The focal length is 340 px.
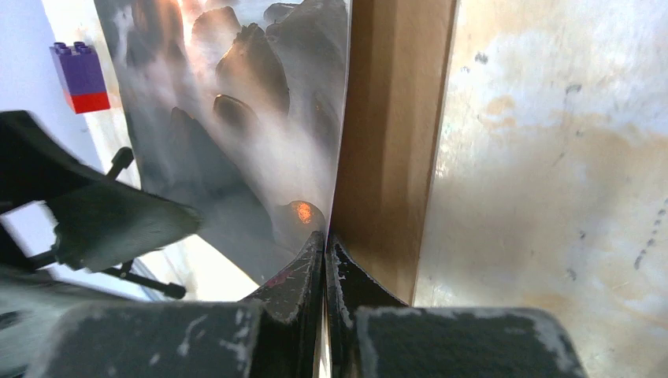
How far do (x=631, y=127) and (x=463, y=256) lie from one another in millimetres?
56

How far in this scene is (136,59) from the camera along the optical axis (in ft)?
0.823

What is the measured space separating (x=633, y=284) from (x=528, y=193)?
30mm

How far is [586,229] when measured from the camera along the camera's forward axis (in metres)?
0.082

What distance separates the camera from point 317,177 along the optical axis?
14.6 cm

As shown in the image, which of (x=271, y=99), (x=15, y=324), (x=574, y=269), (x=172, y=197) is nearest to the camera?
(x=574, y=269)

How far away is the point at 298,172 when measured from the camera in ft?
0.509

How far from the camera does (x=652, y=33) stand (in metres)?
0.063

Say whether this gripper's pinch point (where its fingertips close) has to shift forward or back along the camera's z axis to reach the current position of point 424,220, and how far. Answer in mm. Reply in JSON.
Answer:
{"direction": "back", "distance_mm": 34}

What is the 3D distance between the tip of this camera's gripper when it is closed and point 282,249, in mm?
51

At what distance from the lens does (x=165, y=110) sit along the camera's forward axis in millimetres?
244

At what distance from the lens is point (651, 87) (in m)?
0.066

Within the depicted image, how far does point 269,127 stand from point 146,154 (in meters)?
0.203

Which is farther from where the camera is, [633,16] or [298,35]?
[298,35]

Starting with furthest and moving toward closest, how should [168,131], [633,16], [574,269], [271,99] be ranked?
1. [168,131]
2. [271,99]
3. [574,269]
4. [633,16]

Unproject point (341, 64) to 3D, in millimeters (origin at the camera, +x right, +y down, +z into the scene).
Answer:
(2, -44, 116)

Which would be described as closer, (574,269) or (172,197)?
(574,269)

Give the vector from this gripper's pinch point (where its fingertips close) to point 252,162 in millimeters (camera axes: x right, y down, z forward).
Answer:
(-40, -36, 33)

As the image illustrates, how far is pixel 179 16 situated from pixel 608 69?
0.646 feet

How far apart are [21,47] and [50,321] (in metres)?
0.544

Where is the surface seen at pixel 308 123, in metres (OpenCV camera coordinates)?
(-0.011, -0.028, 0.139)

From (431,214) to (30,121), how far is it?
0.217m

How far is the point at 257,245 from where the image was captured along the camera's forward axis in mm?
214

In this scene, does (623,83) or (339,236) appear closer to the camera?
(623,83)

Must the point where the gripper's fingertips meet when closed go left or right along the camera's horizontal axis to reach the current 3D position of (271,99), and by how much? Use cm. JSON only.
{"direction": "left", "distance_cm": 2.4}

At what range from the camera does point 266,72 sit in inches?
5.80

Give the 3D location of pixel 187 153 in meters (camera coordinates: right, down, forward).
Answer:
(-0.104, -0.027, 0.242)
